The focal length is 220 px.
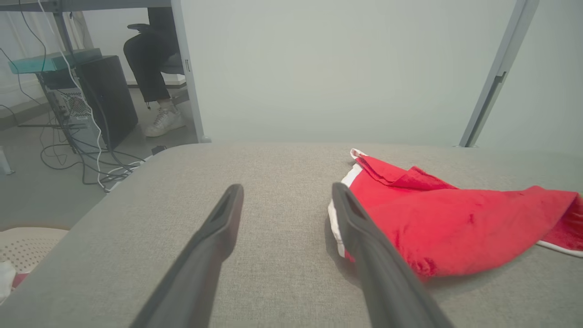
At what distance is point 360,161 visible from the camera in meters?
0.395

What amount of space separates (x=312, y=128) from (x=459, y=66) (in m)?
0.509

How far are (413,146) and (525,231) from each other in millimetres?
296

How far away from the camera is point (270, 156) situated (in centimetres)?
44.8

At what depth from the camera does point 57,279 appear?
0.766 feet

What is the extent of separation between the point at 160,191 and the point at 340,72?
62.2 cm

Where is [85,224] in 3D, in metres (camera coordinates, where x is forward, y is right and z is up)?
(0.305, -0.290, -0.068)

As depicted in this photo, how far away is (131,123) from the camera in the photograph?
156.6 centimetres

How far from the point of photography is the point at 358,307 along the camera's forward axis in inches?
8.20

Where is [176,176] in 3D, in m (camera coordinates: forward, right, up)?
(0.391, -0.201, -0.001)

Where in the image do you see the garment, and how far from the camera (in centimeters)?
(455, 222), 23.1 centimeters

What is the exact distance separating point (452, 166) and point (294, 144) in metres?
0.313

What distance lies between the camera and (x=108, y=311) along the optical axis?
0.678 ft

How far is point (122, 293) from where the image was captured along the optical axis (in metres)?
0.219

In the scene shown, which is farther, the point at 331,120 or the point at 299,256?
the point at 331,120

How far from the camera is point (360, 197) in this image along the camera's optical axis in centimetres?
32.8

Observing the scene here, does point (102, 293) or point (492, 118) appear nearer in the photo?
point (102, 293)

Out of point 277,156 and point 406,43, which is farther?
point 406,43
